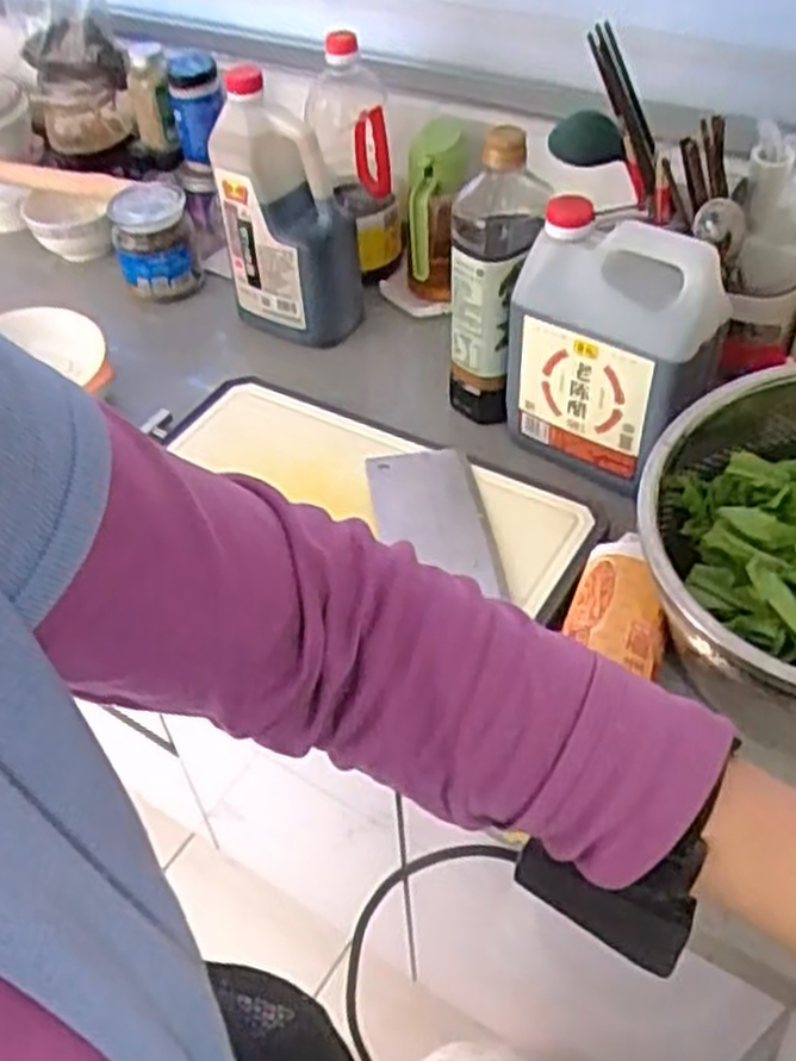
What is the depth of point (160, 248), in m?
1.06
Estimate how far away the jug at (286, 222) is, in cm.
98.5
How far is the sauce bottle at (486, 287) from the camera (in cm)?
85.8
